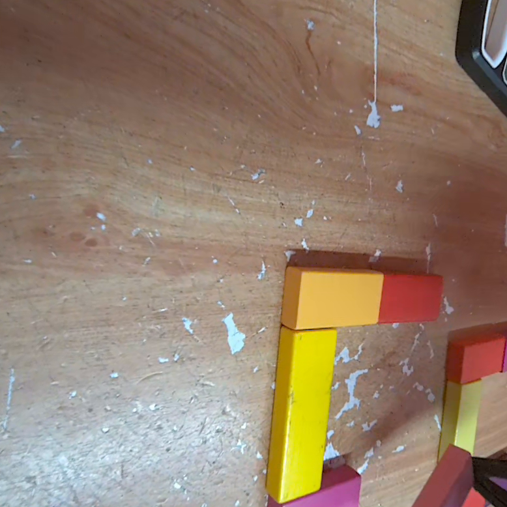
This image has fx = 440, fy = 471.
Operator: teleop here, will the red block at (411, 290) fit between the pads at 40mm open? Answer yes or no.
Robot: Yes.
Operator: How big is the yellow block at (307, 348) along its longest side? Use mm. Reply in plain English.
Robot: Approximately 90mm.
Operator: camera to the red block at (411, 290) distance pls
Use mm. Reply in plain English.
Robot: It's 276mm away.
